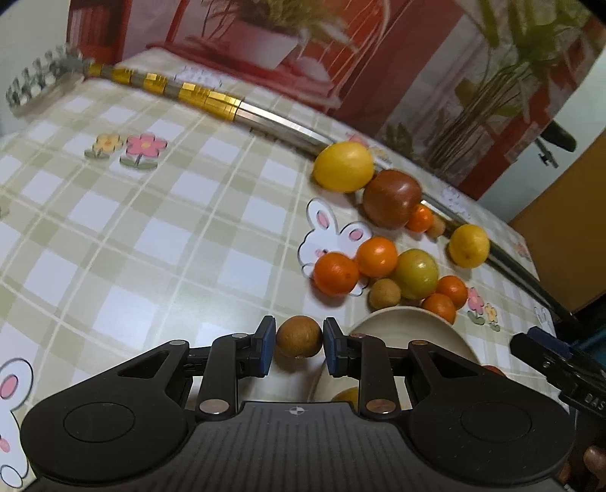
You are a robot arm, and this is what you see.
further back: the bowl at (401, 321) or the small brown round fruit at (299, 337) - the bowl
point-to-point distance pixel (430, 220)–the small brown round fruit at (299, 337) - 242 millimeters
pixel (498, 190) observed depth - 904 millimeters
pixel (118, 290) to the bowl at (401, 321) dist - 207 millimeters
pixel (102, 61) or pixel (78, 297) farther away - pixel (102, 61)
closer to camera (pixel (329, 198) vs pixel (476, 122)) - pixel (329, 198)
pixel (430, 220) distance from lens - 302 millimeters
